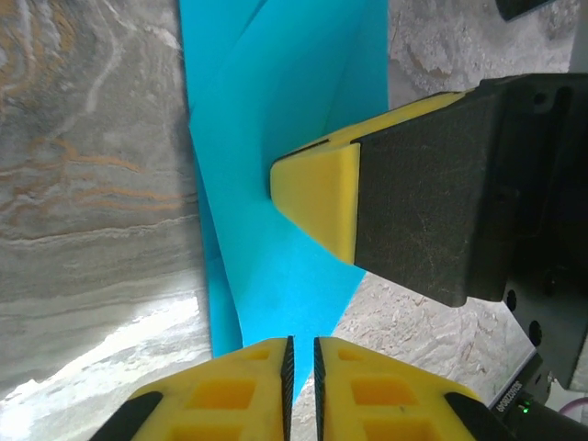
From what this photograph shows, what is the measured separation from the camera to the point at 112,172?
0.096 m

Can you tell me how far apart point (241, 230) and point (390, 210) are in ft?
0.172

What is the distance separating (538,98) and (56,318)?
13.2cm

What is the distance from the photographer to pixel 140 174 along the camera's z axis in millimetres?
100

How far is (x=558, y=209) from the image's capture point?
0.089 m

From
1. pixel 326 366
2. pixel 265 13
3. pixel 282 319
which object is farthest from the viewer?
pixel 282 319

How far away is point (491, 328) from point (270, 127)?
25.7 centimetres

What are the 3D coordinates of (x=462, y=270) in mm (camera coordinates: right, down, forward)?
(45, 13, 98)

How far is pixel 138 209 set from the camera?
0.333ft

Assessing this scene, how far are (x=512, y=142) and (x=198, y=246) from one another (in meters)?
0.093

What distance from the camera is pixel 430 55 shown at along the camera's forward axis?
176 mm

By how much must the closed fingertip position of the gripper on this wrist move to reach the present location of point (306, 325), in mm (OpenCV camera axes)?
(2, 9, 59)

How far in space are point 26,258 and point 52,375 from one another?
0.033 meters

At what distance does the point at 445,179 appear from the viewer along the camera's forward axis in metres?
0.090

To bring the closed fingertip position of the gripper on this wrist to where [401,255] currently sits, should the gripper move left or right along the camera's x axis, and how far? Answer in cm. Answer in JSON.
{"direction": "right", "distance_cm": 2.7}

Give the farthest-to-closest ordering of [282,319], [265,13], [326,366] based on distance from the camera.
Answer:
[282,319] > [265,13] > [326,366]

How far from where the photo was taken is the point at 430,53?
0.575 ft

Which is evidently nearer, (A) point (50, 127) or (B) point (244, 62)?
(A) point (50, 127)

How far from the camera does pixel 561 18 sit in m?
0.270

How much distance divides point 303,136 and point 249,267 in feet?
0.171

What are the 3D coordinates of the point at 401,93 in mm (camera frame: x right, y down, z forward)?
(47, -59, 166)

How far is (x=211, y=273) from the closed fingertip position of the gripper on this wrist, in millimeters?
44

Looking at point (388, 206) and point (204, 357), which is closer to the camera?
point (388, 206)

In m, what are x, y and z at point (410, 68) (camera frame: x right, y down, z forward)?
(0.052, -0.071, 0.167)

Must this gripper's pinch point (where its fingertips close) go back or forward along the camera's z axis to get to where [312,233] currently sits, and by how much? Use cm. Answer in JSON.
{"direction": "forward", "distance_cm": 1.9}

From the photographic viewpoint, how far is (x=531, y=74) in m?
0.084

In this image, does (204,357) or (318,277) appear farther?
(318,277)
